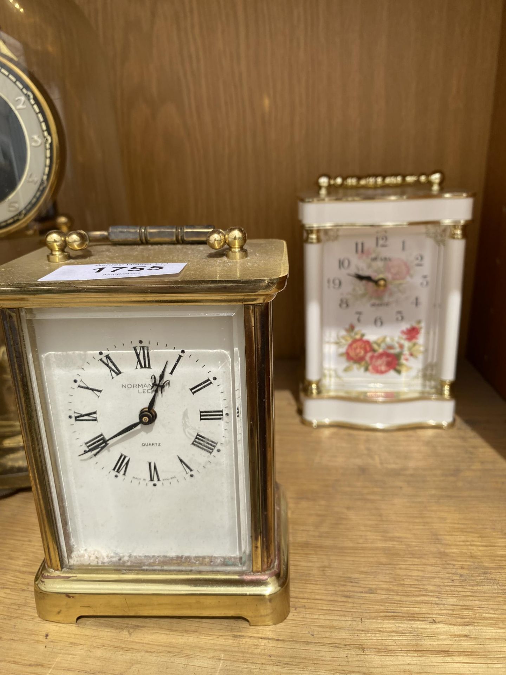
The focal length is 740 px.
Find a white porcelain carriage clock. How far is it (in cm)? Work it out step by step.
Location: (382, 300)
Edge pixels: (376, 427), (388, 176)
Span in pixels = √((388 - 376)² + (427 - 176)²) = 251 px
Physical span ≈ 12.7 cm
Depth = focal length · physical span / span in pixels = 740 · 12.7 / 251 = 37.4 cm
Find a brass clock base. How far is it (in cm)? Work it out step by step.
Location: (170, 590)
Edge pixels: (36, 600), (287, 582)
Span in pixels = √((287 - 36)² + (600 - 582)²) = 252 px
Physical span ≈ 9.2 cm
Depth = focal length · physical span / span in pixels = 740 · 9.2 / 252 = 27.0 cm
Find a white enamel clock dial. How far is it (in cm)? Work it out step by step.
Location: (146, 434)
Edge pixels: (116, 308), (179, 567)
Span in pixels = √((179 - 116)² + (567 - 308)²) = 267 px
Physical span ≈ 9.6 cm
Depth = focal length · physical span / span in pixels = 740 · 9.6 / 267 = 26.6 cm
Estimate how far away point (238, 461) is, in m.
0.27
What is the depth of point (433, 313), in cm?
37.5
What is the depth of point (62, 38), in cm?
32.4
